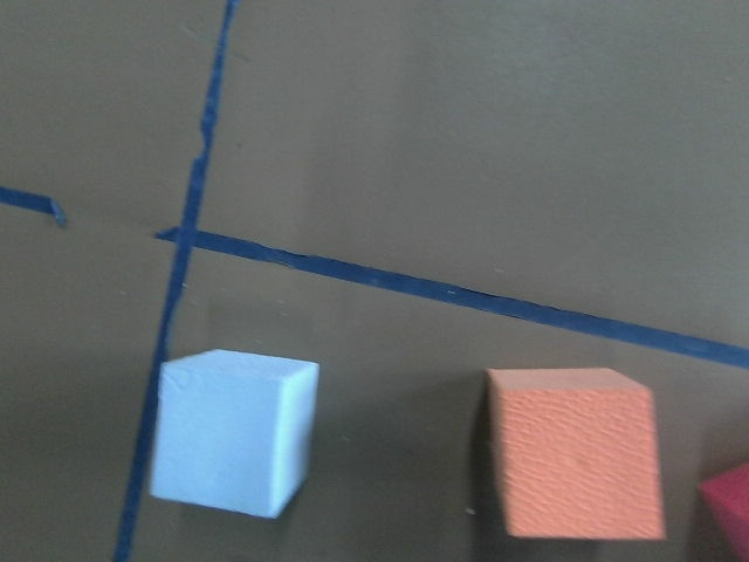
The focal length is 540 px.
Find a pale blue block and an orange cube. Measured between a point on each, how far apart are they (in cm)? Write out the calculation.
Pale blue block: pixel (235, 410), depth ≈ 24.1 cm
Orange cube: pixel (574, 430), depth ≈ 22.2 cm
Gap in the image plane ≈ 14.4 cm
Depth gap = 24.1 - 22.2 = 1.9 cm
Total distance = √(gap in the image plane² + depth gap²) = √(14.4² + 1.9²) = 14.5 cm
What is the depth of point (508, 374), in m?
0.270
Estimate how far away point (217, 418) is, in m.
0.241
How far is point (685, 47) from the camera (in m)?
0.276
